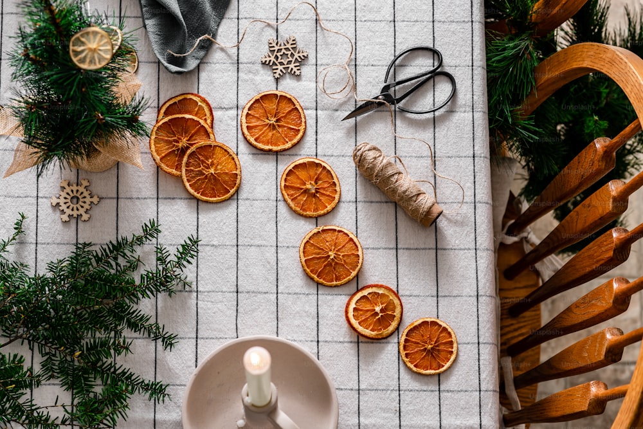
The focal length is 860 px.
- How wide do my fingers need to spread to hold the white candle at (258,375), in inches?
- 0.8 inches
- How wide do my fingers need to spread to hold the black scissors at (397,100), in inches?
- 2.4 inches
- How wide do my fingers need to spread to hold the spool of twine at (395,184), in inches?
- 1.2 inches
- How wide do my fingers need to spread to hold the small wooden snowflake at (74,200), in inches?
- 1.8 inches
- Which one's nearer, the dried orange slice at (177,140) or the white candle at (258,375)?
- the white candle
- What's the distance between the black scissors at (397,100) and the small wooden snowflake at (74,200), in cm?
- 35.0 centimetres
